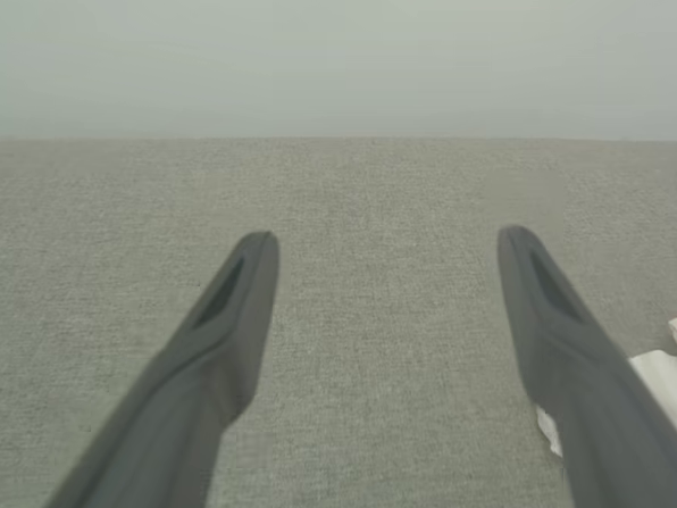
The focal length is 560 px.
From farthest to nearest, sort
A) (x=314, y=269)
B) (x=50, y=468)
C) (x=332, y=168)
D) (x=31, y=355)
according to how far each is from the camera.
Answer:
(x=332, y=168) > (x=314, y=269) > (x=31, y=355) > (x=50, y=468)

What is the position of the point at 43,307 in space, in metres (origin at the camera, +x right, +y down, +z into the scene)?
(-0.142, 0.025, 0.292)

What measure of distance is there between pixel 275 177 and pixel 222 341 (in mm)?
314

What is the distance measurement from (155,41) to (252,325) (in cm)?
53.8

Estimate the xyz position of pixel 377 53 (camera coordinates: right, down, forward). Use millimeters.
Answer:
(39, -207, 565)

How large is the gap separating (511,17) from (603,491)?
0.571 meters

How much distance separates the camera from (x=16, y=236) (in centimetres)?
33.8

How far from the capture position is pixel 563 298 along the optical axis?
0.083 metres

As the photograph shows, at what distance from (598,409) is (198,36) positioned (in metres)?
0.563

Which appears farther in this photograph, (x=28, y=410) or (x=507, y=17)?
(x=507, y=17)

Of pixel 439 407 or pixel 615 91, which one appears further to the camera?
pixel 615 91

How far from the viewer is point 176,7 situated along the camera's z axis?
533 millimetres

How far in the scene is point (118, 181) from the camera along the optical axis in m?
0.389

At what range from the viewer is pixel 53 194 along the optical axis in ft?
1.230

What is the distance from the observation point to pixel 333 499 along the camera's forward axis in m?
0.216

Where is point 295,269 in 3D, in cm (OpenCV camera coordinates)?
(-2.2, 0.8, 30.7)

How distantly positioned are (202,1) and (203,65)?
63mm

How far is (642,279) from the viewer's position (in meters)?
0.298

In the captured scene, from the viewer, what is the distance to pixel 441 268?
12.09 inches

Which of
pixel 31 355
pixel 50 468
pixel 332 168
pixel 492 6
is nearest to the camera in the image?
pixel 50 468

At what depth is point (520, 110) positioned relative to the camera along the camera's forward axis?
2.007 ft

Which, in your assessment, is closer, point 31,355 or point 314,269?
point 31,355

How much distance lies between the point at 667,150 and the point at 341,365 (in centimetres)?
36.2
